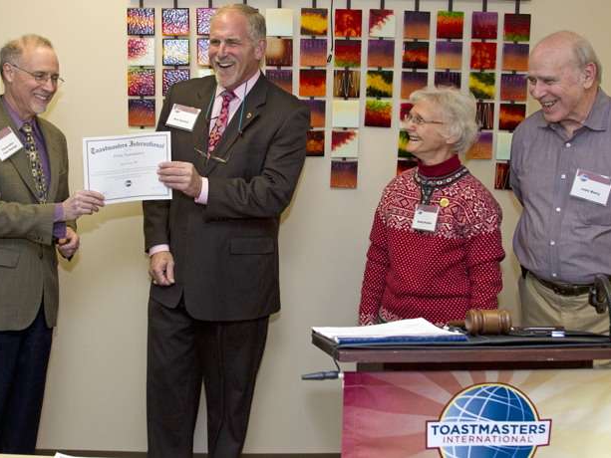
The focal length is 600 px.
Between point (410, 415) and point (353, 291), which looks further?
point (353, 291)

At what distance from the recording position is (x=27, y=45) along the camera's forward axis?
2.42 m

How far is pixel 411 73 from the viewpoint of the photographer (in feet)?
10.1

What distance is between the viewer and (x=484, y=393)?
4.92ft

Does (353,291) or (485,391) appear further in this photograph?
(353,291)

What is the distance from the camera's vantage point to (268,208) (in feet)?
7.97

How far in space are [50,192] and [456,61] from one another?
2036mm

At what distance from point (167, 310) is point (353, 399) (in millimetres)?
1327

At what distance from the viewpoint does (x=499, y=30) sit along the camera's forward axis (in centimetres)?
309

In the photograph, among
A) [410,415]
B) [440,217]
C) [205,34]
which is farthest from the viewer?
[205,34]

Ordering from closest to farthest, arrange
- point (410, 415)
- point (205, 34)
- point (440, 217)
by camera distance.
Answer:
1. point (410, 415)
2. point (440, 217)
3. point (205, 34)

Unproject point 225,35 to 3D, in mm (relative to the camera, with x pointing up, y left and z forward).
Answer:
(786, 323, 2451)

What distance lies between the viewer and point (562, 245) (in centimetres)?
230

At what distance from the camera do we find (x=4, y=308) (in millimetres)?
2422

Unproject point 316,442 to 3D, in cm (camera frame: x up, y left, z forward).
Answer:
(-116, -6, 327)

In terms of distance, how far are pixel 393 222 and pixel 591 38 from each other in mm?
1607

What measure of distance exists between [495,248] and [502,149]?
2.88 ft

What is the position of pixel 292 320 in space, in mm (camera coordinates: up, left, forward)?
(-486, 68, 3212)

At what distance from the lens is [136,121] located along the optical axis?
310cm

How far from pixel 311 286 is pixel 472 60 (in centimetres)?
144

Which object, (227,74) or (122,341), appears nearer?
(227,74)

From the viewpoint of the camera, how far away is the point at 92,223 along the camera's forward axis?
10.4 feet

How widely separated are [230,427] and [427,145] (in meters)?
1.48
